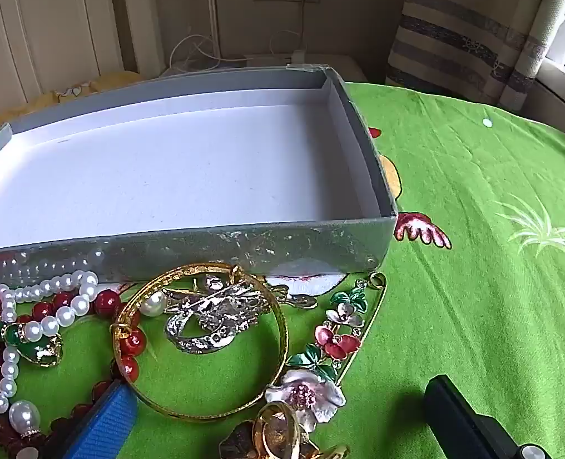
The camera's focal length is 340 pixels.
<question>What is the depth value of the spot at 382,367 (millimetres)?</question>
<answer>112 mm</answer>
<question>Any idea how far the spot at 237,294 is from the spot at 466,126 (millimetres)?</question>
<answer>242 mm</answer>
<question>How far is the spot at 237,294 from where the picture was taken (millimetres)?</question>
<answer>123 mm</answer>
<question>How far apart, point to point, are the spot at 205,28 and the spot at 278,68 (millimetres)?</question>
<answer>719 mm</answer>
<question>Tell me the distance from the viewpoint to the spot at 466,126. In millimetres, please.</question>
<answer>252 mm</answer>
